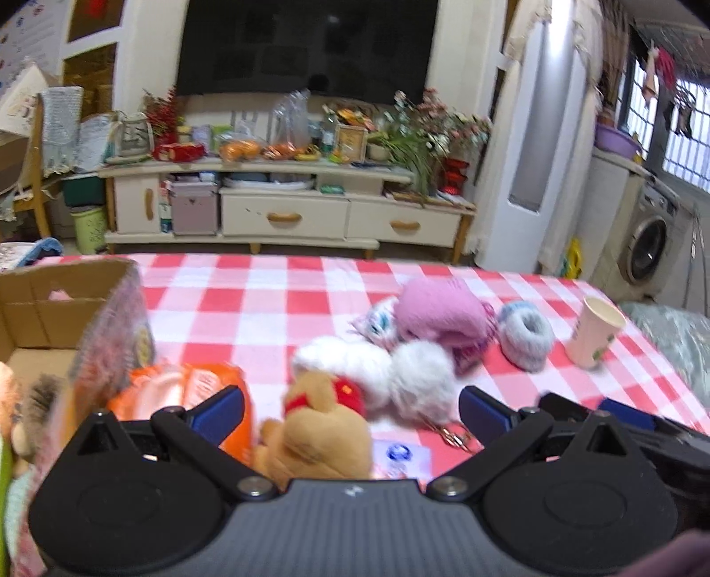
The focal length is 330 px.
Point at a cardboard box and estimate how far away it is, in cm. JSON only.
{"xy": [94, 337], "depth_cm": 15.6}
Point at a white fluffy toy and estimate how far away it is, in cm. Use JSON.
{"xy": [415, 377], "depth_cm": 25.8}
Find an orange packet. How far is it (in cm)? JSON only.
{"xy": [156, 387], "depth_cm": 16.8}
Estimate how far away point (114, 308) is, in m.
0.19
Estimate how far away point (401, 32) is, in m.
1.12
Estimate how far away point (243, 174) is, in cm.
126.2
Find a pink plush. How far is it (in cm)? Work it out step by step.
Position in the image: (442, 311)
Edge pixels: (393, 311), (486, 314)
Size in the image = sqrt((486 - 393)^2 + (314 - 311)^2) = 93 px
True size: about 8.9 cm
Depth = focal length * true size / size in the image = 330 * 8.9 / 93 = 31.6 cm
